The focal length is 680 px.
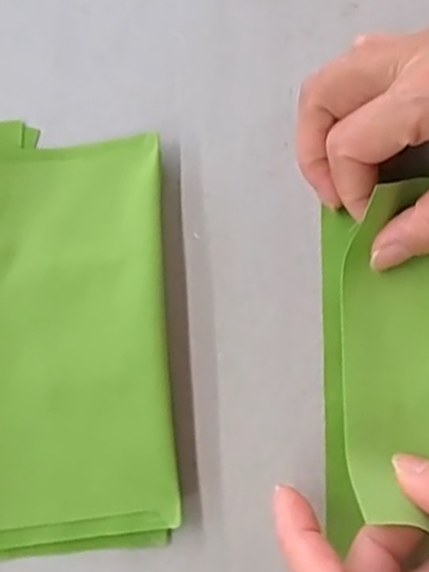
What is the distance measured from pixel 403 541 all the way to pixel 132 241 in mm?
149

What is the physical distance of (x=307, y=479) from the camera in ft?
0.852

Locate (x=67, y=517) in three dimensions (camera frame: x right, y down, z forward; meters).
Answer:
(-0.051, 0.081, 0.262)

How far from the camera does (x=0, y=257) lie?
0.286 meters

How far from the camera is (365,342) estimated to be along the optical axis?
26.7cm

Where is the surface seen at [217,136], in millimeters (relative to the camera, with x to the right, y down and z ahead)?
(2, -66, 294)

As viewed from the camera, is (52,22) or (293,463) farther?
(52,22)

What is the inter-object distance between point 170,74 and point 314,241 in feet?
0.333

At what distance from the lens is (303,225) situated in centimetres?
28.3

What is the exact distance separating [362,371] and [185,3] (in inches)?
7.28

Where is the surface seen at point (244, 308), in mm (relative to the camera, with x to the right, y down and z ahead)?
(13, 8, 278)

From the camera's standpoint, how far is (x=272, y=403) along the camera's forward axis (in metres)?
0.270

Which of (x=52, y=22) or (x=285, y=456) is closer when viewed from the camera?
(x=285, y=456)

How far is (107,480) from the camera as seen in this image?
0.261 metres

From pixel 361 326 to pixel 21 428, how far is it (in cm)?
13.4

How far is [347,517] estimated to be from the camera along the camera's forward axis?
0.829 ft

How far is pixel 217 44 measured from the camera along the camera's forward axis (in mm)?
303

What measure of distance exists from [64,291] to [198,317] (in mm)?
54

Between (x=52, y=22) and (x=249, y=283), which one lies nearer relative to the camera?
(x=249, y=283)

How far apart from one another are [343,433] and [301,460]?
0.060 ft

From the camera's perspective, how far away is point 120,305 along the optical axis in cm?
27.3
